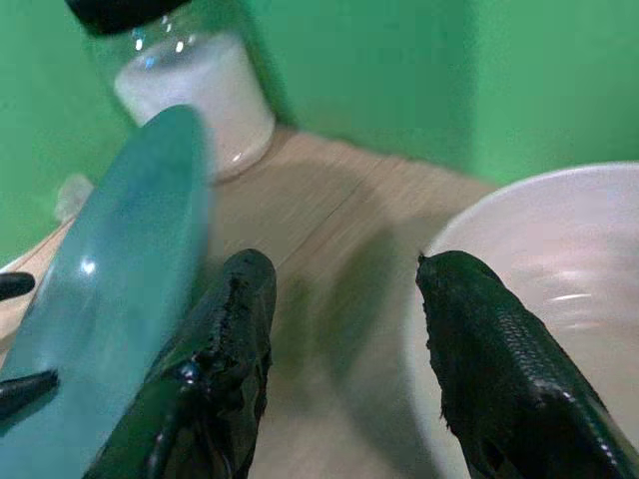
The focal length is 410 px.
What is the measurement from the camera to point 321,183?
310 millimetres

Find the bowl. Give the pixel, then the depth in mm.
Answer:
(558, 268), 187 mm

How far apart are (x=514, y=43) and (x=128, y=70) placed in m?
0.252

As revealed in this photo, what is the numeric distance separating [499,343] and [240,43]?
0.981 feet

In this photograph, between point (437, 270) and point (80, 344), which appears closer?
point (437, 270)

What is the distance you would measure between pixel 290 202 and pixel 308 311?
0.100m

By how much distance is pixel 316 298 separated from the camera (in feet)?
0.790

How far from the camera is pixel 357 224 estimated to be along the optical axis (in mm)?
272

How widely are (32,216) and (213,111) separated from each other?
7.67 inches

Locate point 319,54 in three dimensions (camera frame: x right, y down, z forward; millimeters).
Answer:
(0, -130, 291)

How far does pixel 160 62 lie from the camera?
0.284 meters

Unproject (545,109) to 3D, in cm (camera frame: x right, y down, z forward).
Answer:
(11.6, -6.5, 20.7)

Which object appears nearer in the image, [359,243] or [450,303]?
[450,303]

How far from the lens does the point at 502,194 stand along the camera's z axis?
6.98 inches

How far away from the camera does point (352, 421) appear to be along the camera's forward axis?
0.604ft

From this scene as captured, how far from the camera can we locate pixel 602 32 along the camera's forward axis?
169mm

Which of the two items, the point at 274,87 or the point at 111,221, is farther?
the point at 274,87

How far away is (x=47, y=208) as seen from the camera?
361 mm
